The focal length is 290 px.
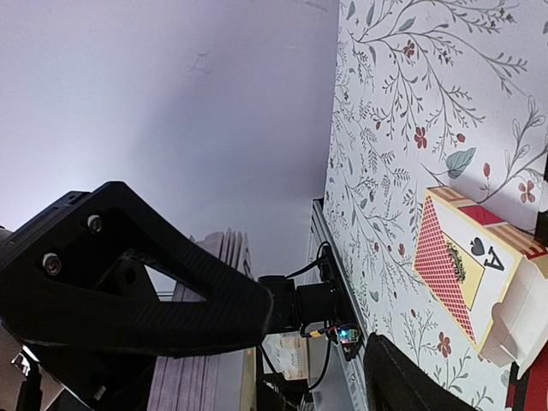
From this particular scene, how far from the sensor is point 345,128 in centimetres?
38.1

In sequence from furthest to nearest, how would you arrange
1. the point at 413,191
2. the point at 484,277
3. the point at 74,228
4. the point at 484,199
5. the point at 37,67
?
the point at 37,67 > the point at 413,191 > the point at 484,199 > the point at 484,277 > the point at 74,228

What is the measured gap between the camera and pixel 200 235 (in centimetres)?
61.7

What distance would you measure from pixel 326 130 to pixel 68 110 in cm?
47.9

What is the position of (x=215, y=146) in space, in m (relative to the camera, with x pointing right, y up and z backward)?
(-0.107, 0.101, -0.508)

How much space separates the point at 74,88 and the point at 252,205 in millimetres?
412

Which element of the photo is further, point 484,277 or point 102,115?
point 102,115

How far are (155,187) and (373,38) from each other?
0.460 metres

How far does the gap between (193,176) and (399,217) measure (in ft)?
1.296

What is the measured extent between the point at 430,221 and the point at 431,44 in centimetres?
12.8

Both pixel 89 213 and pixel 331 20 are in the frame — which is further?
pixel 331 20

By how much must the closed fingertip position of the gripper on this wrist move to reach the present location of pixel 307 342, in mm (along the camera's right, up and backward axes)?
(88, -332, -649)

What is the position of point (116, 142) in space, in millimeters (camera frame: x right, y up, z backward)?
(-294, 113, -476)

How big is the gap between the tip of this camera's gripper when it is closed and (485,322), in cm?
10.7

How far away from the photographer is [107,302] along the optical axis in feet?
0.202

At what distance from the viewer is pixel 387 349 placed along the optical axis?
0.253 feet

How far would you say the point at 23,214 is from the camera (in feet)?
1.732

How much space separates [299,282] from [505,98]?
609mm

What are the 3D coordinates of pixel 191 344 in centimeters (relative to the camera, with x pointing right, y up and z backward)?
(-2.0, -3.3, -6.1)

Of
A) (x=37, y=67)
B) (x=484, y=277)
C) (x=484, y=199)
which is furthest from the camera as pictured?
(x=37, y=67)

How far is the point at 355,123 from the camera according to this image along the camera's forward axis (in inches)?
13.55

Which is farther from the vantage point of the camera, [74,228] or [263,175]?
[263,175]

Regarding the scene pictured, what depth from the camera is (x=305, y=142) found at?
0.521m

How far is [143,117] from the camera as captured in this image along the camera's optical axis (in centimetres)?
45.9

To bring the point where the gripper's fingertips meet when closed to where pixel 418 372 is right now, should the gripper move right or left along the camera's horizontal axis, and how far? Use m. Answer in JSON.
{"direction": "right", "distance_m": 0.037}

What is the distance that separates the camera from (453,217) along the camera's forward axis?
14.7 cm

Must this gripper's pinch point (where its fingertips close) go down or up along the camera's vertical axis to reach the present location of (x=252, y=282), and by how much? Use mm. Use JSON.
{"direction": "up", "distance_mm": 31}
